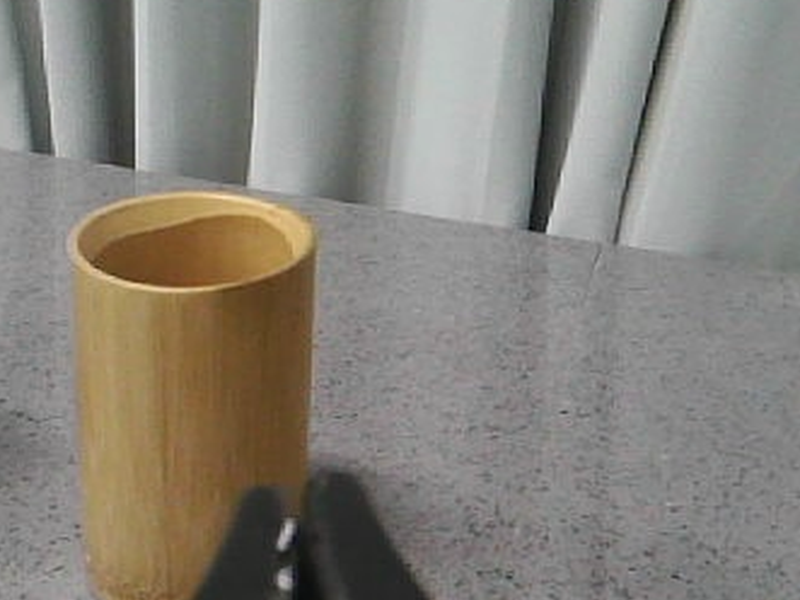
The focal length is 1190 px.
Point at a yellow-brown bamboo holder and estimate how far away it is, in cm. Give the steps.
Position in the image: (206, 424)
Edges: (77, 414), (309, 402)
Span in the image = √((309 - 77)² + (414 - 402)²) = 232 px
True span ≈ 7.5 cm
Depth = focal length × true span / span in the image = 1190 × 7.5 / 232 = 38.5 cm
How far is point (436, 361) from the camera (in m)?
0.580
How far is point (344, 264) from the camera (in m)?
0.683
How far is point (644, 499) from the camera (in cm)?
48.2
